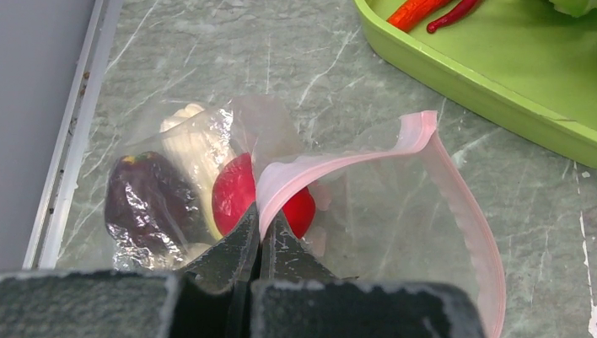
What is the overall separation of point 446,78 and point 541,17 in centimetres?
16.8

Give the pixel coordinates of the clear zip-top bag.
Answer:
(399, 207)

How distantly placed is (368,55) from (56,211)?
14.92 inches

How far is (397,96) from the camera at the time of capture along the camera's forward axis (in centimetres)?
39.0

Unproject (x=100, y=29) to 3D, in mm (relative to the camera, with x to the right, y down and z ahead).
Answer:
(-248, -174, 442)

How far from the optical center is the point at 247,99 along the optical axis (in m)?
0.392

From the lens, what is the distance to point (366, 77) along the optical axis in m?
0.397

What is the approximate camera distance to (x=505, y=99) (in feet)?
1.009

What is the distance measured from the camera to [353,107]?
1.273 ft

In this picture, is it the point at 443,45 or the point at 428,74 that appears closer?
the point at 428,74

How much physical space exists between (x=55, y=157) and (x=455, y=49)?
1.518ft

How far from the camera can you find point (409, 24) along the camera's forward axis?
39.3 cm

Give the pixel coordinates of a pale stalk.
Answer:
(196, 149)

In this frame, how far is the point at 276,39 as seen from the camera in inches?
16.24

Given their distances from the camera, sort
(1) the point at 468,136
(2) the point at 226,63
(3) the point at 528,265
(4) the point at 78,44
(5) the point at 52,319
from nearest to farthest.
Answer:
1. (5) the point at 52,319
2. (3) the point at 528,265
3. (1) the point at 468,136
4. (2) the point at 226,63
5. (4) the point at 78,44

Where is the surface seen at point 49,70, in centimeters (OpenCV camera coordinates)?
(-28.8, -11.4, 40.4)

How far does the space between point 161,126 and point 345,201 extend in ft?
0.688

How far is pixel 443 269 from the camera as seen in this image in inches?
13.50

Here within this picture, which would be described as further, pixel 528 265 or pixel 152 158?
pixel 528 265
